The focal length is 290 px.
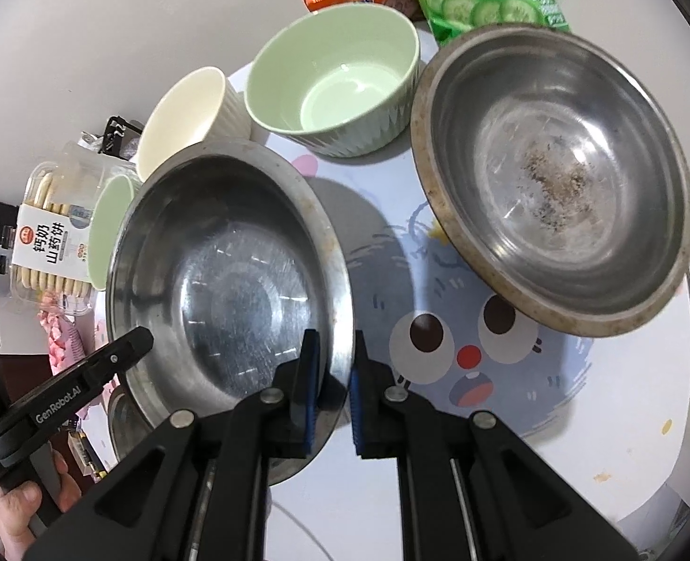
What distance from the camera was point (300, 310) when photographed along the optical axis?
0.155 metres

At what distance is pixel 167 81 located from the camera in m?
0.643

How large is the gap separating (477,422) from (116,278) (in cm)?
21.8

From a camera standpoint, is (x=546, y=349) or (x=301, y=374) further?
(x=546, y=349)

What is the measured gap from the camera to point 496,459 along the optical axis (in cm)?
5.3

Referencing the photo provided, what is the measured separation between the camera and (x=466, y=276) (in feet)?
0.532

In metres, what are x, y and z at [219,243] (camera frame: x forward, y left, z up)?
(0.173, 0.080, 0.024)

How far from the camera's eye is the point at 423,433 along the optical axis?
0.064m

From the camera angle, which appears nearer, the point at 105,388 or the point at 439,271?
the point at 439,271

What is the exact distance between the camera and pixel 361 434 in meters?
0.070

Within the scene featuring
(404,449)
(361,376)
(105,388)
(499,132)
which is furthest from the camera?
(105,388)

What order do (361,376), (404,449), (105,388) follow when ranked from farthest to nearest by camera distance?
(105,388)
(361,376)
(404,449)

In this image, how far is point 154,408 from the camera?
0.480 ft

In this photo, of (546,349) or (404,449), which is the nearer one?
(404,449)

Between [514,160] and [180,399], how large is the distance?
0.270 meters

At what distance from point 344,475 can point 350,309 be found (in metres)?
0.156

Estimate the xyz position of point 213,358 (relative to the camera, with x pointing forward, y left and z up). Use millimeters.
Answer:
(175, 87, -53)

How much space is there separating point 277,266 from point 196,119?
0.671 ft

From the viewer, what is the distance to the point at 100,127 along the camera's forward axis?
0.657 m

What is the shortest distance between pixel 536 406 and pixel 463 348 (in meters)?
0.066

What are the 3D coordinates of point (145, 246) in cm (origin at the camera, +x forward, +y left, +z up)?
(16.5, 13.7, 2.2)

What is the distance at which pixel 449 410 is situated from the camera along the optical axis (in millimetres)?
159

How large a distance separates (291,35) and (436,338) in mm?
233
